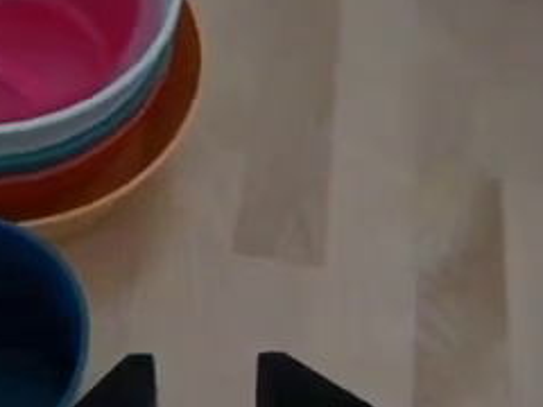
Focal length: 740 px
the surface at (317, 340) depth from viewpoint: 12.9 in
far object the surface at (521, 10) vs the surface at (299, 288): the surface at (521, 10)
estimated depth of the surface at (541, 254): 14.7 in
larger camera distance the surface at (401, 272) or the surface at (41, 220): the surface at (401, 272)
the surface at (41, 220) to the surface at (317, 340) dist: 5.3 in
the surface at (5, 26) z distance from camera: 12.5 in
